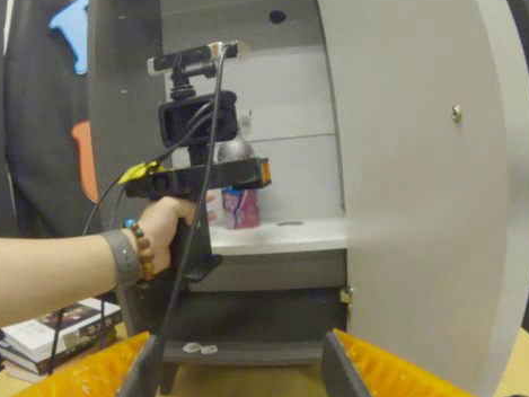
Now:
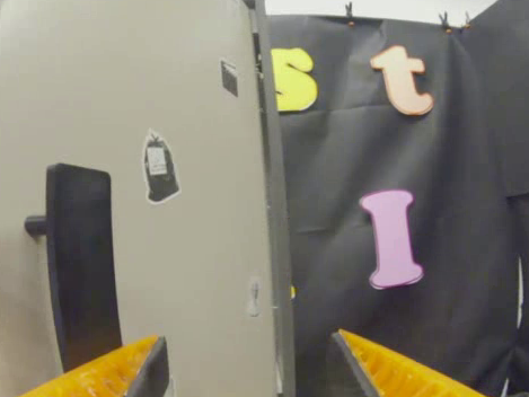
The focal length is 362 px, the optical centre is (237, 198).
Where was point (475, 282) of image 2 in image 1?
out of view
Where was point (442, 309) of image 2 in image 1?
hidden
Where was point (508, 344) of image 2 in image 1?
out of view
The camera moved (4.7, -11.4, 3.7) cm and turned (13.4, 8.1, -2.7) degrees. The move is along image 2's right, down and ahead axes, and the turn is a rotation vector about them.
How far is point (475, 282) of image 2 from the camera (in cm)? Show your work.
Same point in image 1: out of view, so can't triangulate
Estimated depth ≈ 91.3 cm
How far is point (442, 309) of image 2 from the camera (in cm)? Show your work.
Same point in image 1: hidden, so can't triangulate
Estimated depth ≈ 92.7 cm
